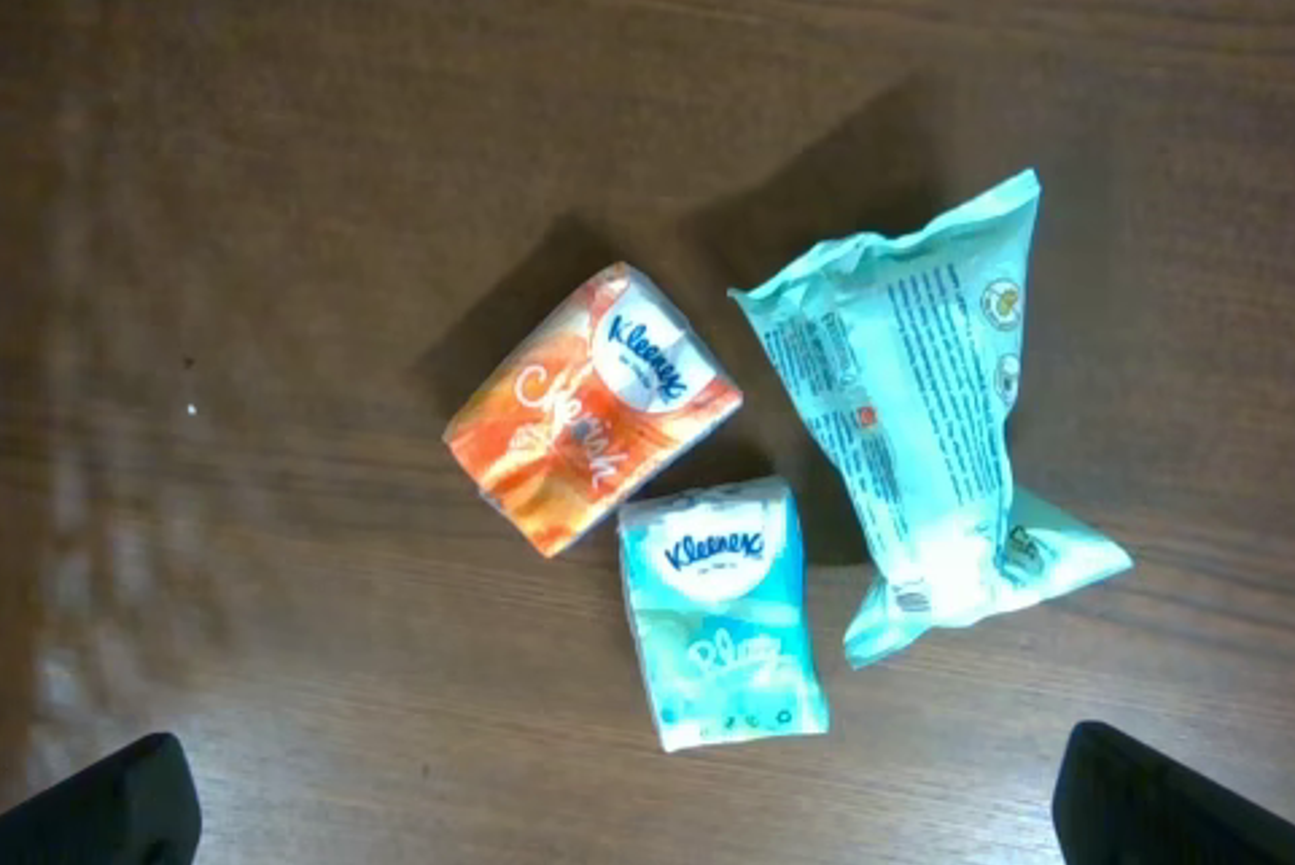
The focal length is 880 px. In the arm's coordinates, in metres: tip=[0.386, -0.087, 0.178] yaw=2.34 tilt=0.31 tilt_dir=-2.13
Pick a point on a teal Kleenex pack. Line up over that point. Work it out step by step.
Teal Kleenex pack: at (712, 542)
Going straight down, the gripper lands at: (672, 497)
Error right in the image ≈ 0.011 m
Error up in the image ≈ -0.011 m
Image right, in the arm's axes = (cos(yaw), sin(yaw)) = (cos(2.34), sin(2.34)) = (-0.696, 0.718)
Image up, in the arm's axes = (-sin(yaw), cos(yaw)) = (-0.718, -0.696)
Move = error right × image right + error up × image up = 0.011 × (-0.696, 0.718) + (-0.011) × (-0.718, -0.696) = (0.000, 0.016) m
Target = tip + move = (0.386, -0.087) + (0.000, 0.016) = (0.386, -0.071) m
Distance to move = √(0.000² + 0.016²) = 0.016 m
Lined up to begin with (within 0.02 m)? 0.016 < 0.02, so yes
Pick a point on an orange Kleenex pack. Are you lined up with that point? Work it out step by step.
Orange Kleenex pack: at (609, 389)
Going straight down, the gripper lands at: (672, 497)
Error right in the image ≈ -0.018 m
Error up in the image ≈ 0.032 m
Image right, in the arm's axes = (cos(yaw), sin(yaw)) = (cos(2.34), sin(2.34)) = (-0.696, 0.718)
Image up, in the arm's axes = (-sin(yaw), cos(yaw)) = (-0.718, -0.696)
Move = error right × image right + error up × image up = -0.018 × (-0.696, 0.718) + 0.032 × (-0.718, -0.696) = (-0.010, -0.035) m
Target = tip + move = (0.386, -0.087) + (-0.010, -0.035) = (0.376, -0.122) m
Distance to move = √((-0.010)² + (-0.035)²) = 0.036 m
Lined up (within 0.02 m)? 0.036 ≥ 0.02, so no
